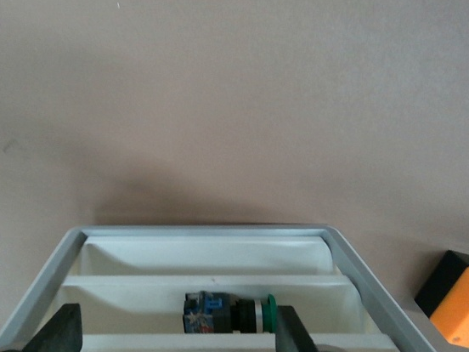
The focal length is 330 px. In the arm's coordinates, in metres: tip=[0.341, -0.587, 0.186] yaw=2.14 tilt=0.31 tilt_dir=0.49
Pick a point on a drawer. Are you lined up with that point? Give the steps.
Drawer: pixel (206, 233)
Spot straight below the gripper: (193, 186)
Offset right in the picture ~ 0.013 m
Offset up in the picture ~ -0.047 m
Picture right, in the arm's axes = (cos(yaw), sin(yaw)) = (cos(2.14), sin(2.14)) = (-0.539, 0.842)
Picture up, in the arm's axes = (-sin(yaw), cos(yaw)) = (-0.842, -0.539)
Move = offset right * picture right + offset up * picture up = 0.013 * (-0.539, 0.842) + (-0.047) * (-0.842, -0.539) = (0.033, 0.036) m
New position = tip + move = (0.341, -0.587) + (0.033, 0.036) = (0.374, -0.551) m
Length of the move = sqrt(0.033**2 + 0.036**2) = 0.049 m
Lined up (within 0.02 m)? 0.049 >= 0.02, so no
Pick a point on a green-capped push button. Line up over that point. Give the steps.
Green-capped push button: pixel (232, 312)
Spot straight below the gripper: (193, 186)
Offset right in the picture ~ 0.034 m
Offset up in the picture ~ -0.071 m
Picture right, in the arm's axes = (cos(yaw), sin(yaw)) = (cos(2.14), sin(2.14)) = (-0.539, 0.842)
Picture up, in the arm's axes = (-sin(yaw), cos(yaw)) = (-0.842, -0.539)
Move = offset right * picture right + offset up * picture up = 0.034 * (-0.539, 0.842) + (-0.071) * (-0.842, -0.539) = (0.041, 0.067) m
New position = tip + move = (0.341, -0.587) + (0.041, 0.067) = (0.382, -0.520) m
Length of the move = sqrt(0.041**2 + 0.067**2) = 0.079 m
Lined up to begin with (within 0.02 m)? 0.079 >= 0.02, so no
